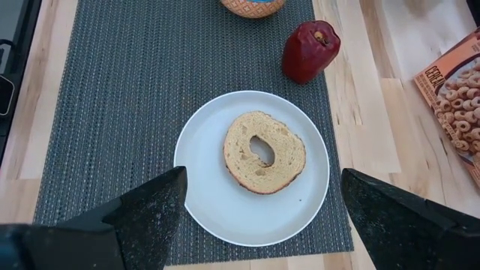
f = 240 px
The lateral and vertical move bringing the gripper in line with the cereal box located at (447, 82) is 0.285 m right and 0.008 m up.
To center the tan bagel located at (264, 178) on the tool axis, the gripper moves 0.015 m right and 0.092 m down.
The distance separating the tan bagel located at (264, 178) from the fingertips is 0.182 m.
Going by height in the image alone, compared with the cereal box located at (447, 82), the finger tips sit lower.
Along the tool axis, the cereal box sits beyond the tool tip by 0.257 m.
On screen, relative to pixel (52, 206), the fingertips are higher.
